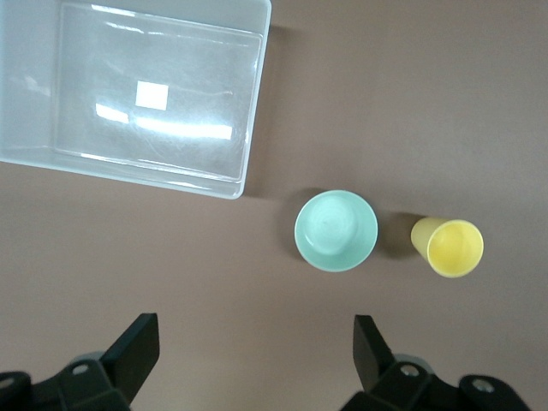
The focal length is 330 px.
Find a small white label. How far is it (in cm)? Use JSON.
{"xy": [151, 93], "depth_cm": 48.2}
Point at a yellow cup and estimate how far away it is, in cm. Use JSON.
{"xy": [449, 244], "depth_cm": 49.4}
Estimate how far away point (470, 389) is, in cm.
9.4
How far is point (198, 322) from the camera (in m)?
0.54
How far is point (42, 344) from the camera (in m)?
0.54
